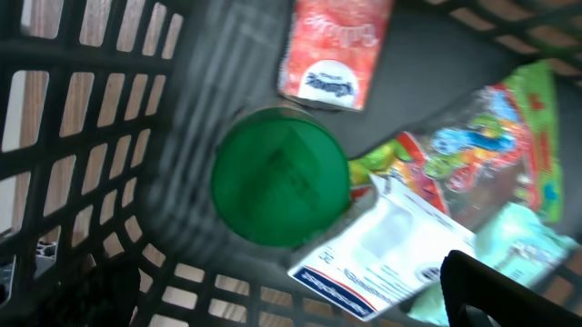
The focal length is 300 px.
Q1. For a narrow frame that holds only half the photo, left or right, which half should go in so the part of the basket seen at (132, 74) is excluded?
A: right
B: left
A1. A

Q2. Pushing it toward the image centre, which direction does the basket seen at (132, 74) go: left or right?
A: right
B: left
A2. A

